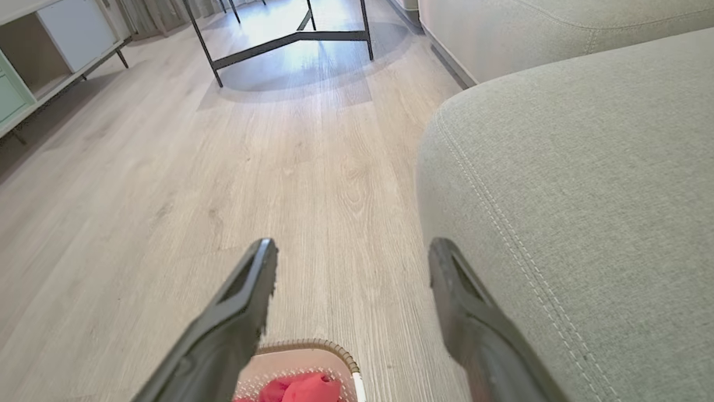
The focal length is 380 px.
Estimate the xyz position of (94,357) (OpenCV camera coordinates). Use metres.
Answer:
(-0.504, 0.300, 0.731)

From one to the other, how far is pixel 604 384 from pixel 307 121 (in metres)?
1.186

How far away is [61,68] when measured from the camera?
6.391 feet

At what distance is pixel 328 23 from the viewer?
2286 millimetres

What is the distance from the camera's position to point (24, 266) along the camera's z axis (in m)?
1.024

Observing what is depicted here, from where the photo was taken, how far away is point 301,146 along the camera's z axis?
1.189 meters

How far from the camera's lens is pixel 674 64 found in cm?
38.2

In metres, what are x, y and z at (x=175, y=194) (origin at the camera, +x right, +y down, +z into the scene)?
(-0.539, -0.020, 1.130)

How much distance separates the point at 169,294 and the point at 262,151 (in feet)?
1.781

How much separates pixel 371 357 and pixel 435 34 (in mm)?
1155

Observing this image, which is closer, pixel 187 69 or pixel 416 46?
pixel 416 46

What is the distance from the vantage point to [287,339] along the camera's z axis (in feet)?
2.187

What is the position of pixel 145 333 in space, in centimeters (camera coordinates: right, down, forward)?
(-41.4, 26.0, 75.0)

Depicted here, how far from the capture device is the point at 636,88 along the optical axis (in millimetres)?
366

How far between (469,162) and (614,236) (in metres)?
0.149

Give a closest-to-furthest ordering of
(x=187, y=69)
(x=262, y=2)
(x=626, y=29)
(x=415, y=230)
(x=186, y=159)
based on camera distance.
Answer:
(x=626, y=29), (x=415, y=230), (x=186, y=159), (x=187, y=69), (x=262, y=2)

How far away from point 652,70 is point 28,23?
8.214 feet

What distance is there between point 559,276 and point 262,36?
99.94 inches

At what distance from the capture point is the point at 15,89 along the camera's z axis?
5.260 ft

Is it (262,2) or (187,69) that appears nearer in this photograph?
(187,69)

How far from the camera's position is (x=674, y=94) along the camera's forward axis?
342 mm

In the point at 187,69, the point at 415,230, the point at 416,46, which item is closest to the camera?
the point at 415,230

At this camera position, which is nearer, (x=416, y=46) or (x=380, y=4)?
(x=416, y=46)
